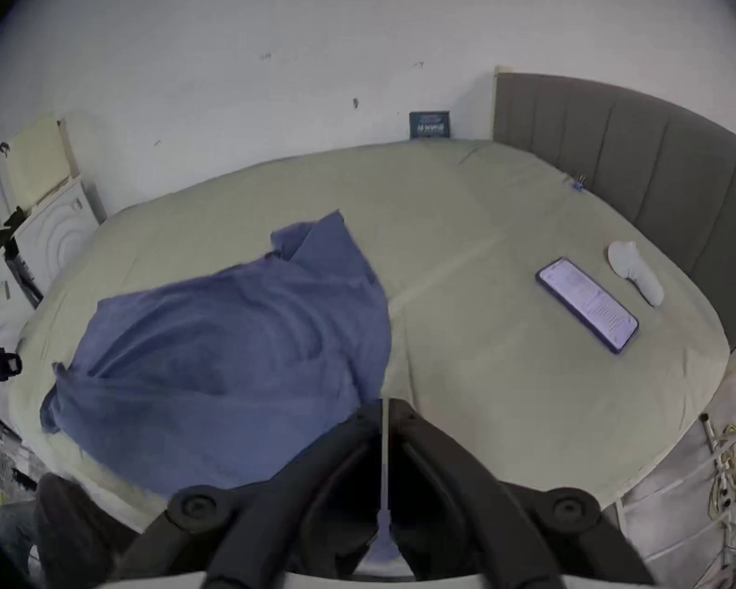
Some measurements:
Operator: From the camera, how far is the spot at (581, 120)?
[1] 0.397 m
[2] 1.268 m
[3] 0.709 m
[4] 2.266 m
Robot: [1] 0.397 m
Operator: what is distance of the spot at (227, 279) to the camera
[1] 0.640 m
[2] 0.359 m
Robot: [2] 0.359 m
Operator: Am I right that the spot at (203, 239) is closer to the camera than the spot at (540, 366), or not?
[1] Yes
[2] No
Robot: [2] No
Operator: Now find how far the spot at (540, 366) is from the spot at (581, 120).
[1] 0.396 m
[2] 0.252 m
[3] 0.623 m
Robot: [3] 0.623 m
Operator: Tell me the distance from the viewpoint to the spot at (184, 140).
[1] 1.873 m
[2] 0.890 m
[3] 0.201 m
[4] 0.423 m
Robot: [2] 0.890 m
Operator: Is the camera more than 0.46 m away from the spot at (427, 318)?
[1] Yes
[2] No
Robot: [2] No
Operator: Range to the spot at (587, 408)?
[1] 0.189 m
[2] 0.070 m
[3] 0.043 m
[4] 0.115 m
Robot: [1] 0.189 m
